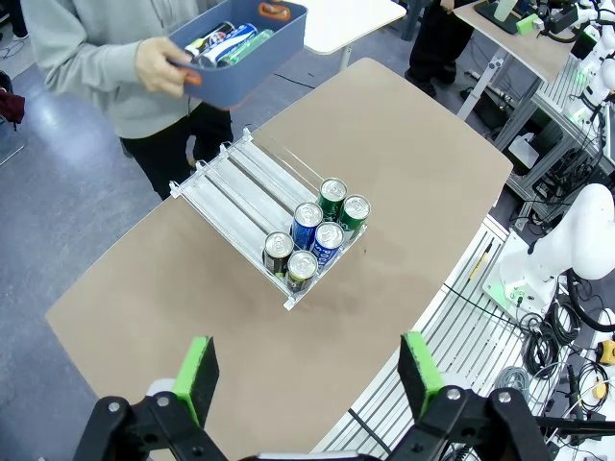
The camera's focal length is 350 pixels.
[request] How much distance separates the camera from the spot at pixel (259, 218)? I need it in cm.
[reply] 74.9 cm.
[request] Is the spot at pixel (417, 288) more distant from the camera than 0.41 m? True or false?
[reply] True.
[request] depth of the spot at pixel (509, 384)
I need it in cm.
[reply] 78.5 cm.
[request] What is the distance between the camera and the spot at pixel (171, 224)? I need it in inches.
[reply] 28.5 in.
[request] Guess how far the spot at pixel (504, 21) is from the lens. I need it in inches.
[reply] 54.3 in.
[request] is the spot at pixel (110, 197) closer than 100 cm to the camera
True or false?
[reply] False.
